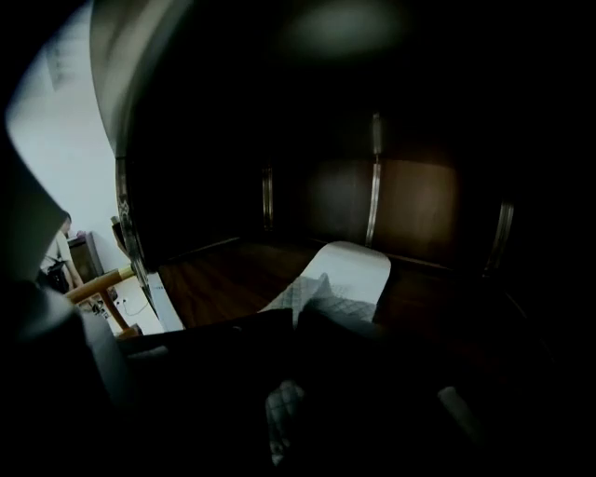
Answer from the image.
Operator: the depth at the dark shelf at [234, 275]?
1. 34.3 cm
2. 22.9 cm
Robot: 2
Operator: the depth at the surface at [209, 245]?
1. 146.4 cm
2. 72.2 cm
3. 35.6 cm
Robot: 3
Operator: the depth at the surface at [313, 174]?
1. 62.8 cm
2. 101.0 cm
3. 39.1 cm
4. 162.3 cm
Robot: 3
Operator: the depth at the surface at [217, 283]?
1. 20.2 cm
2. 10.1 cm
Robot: 1
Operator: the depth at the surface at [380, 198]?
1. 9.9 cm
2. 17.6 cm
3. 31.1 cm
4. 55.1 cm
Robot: 3
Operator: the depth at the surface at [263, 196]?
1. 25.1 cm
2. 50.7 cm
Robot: 2
